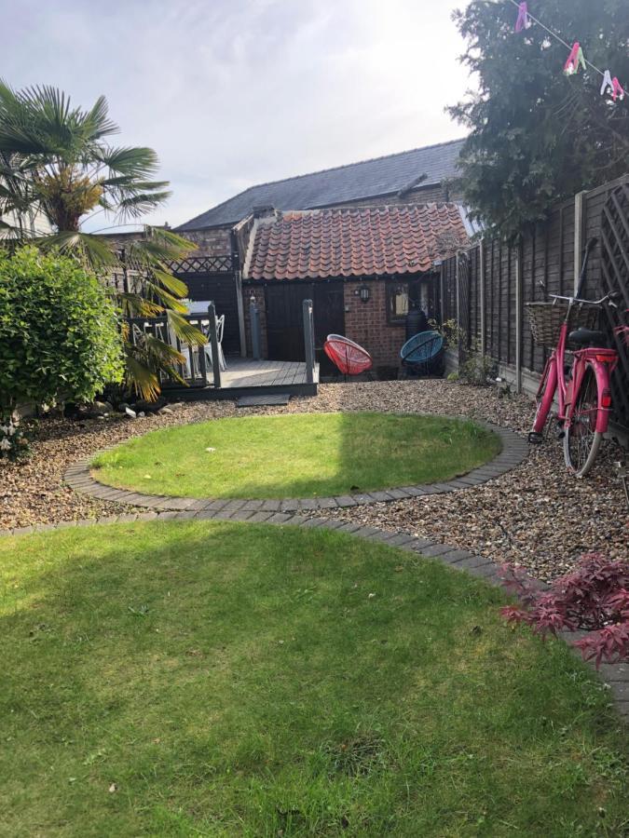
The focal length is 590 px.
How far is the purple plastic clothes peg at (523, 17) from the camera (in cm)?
497.3
